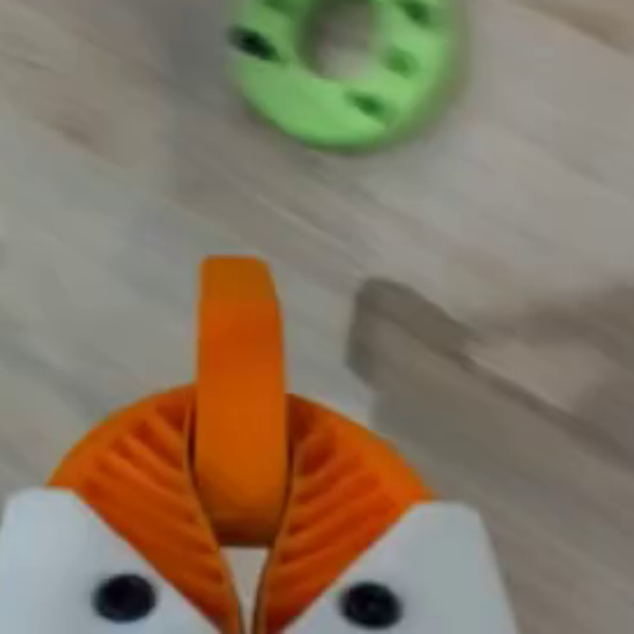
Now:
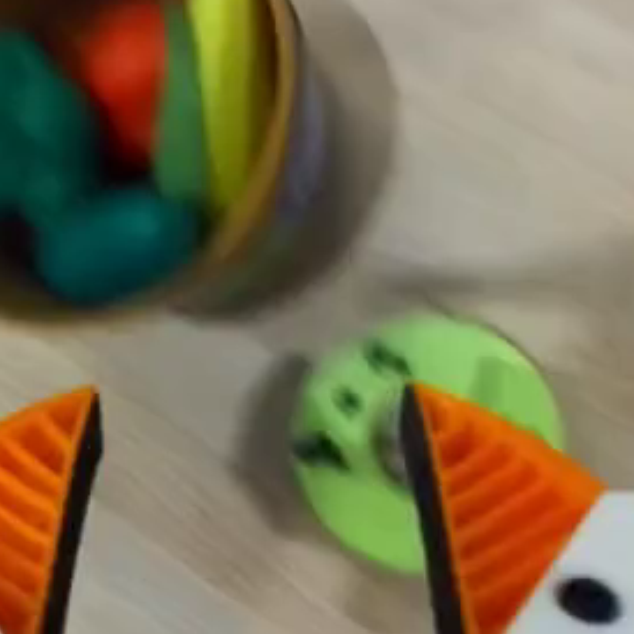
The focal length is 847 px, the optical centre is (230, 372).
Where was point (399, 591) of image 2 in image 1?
[328, 179]
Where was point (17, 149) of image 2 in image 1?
out of view
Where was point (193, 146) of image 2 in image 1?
out of view
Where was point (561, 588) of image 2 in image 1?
on the gripper
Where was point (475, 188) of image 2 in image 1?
out of view
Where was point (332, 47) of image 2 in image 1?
out of view
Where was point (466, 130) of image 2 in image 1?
out of view
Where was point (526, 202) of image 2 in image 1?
out of view
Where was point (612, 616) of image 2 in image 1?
on the gripper
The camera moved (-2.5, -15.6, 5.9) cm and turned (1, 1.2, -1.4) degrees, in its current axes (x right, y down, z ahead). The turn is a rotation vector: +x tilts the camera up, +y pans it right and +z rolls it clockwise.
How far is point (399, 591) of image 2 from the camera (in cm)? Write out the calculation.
In image 1: (328, 179)
Lens distortion: small
With the camera's turn undone = (328, 179) rotated by (-1, -1.2, 1.4) degrees = (314, 197)
Shift in y = 197 - 591 = -394 px
Pixels from centre = 197 - 372 = -175 px
Depth = (focal length * move down - pixels from centre * move ahead) / shift = (847 * (-15.6) - (-175) * 5.9) / (-394) = (-13213.2 - (-1032.5)) / (-394) = -12180.7 / (-394) = 30.9 cm
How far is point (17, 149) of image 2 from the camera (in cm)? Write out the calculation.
In image 1: out of view, so can't triangulate
Estimated depth: about 26.0 cm
